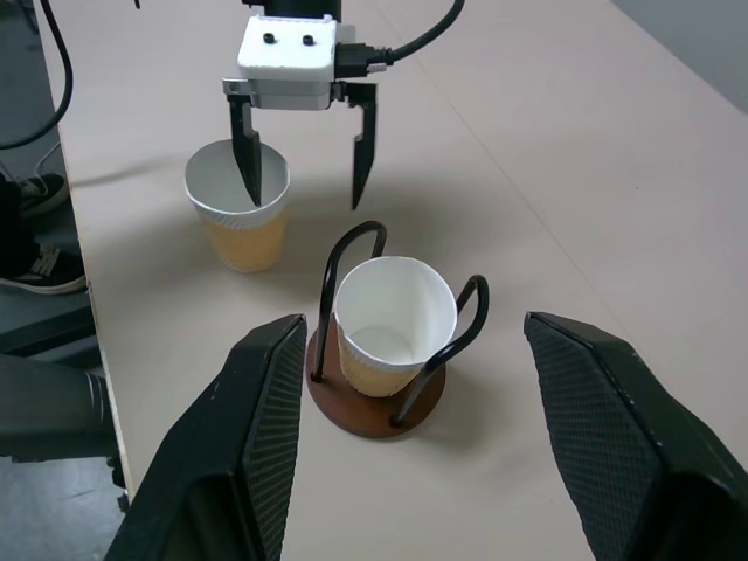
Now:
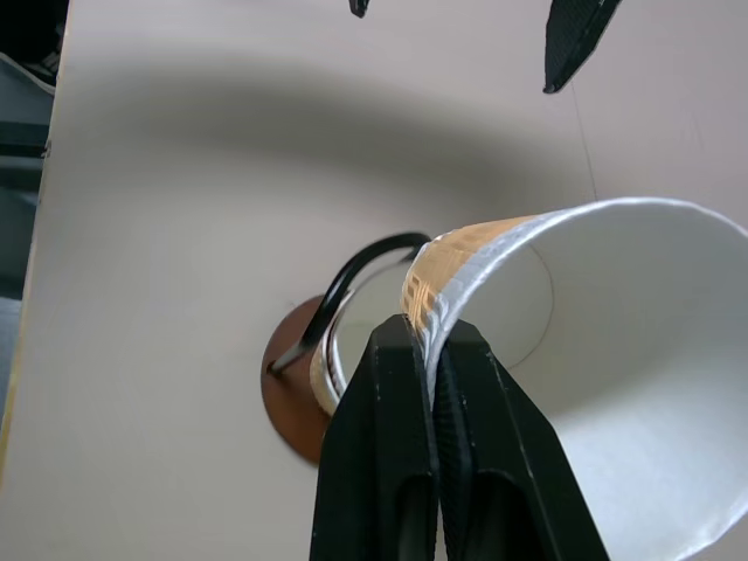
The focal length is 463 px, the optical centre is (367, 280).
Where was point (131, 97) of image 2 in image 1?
[130, 234]
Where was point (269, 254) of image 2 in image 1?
[275, 299]
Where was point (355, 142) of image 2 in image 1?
[305, 197]
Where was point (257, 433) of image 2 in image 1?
[321, 428]
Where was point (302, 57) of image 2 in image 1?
hidden
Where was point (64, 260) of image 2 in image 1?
[128, 363]
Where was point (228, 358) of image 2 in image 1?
hidden
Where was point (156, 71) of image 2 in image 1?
[141, 210]
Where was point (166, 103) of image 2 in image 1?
[157, 228]
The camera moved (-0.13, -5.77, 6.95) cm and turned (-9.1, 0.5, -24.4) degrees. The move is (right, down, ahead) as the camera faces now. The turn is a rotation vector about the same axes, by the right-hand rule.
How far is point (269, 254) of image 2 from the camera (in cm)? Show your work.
In image 1: (275, 299)
Lens distortion: small
With the camera's turn undone = (275, 299) rotated by (9.1, -0.5, 24.4) degrees = (286, 186)
Disparity in y = 186 - 254 = -68 px
Pixels from centre = 186 - 280 = -94 px
Depth = (focal length * move down - pixels from centre * move ahead) / disparity = (463 * (-5.77) - (-94) * 6.95) / (-68) = (-2671.51 - (-653.3)) / (-68) = -2018.21 / (-68) = 29.7 cm
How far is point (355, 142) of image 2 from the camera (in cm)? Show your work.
In image 1: (305, 197)
Lens distortion: small
With the camera's turn undone = (305, 197) rotated by (9.1, -0.5, 24.4) degrees = (356, 100)
Disparity in y = 100 - 142 = -42 px
Pixels from centre = 100 - 280 = -180 px
Depth = (focal length * move down - pixels from centre * move ahead) / disparity = (463 * (-5.77) - (-180) * 6.95) / (-42) = (-2671.51 - (-1251)) / (-42) = -1420.51 / (-42) = 33.8 cm
